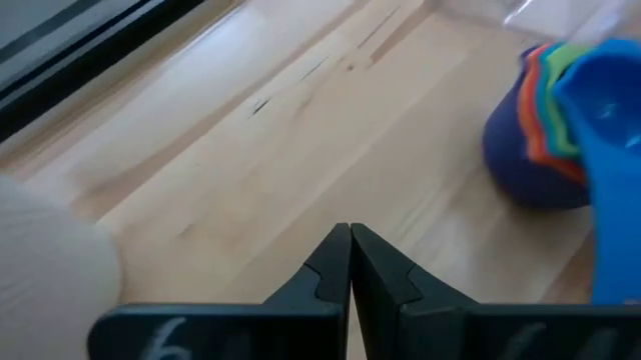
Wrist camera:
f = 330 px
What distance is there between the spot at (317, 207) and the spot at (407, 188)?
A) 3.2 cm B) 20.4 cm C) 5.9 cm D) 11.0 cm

C

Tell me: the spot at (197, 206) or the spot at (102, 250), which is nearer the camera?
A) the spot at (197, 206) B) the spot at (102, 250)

B

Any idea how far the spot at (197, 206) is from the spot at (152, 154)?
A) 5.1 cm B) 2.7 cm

A

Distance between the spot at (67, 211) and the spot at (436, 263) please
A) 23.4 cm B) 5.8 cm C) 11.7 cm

A

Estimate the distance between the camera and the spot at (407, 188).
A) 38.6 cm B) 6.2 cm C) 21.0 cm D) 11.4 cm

C

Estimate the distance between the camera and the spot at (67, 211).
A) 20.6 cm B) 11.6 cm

A

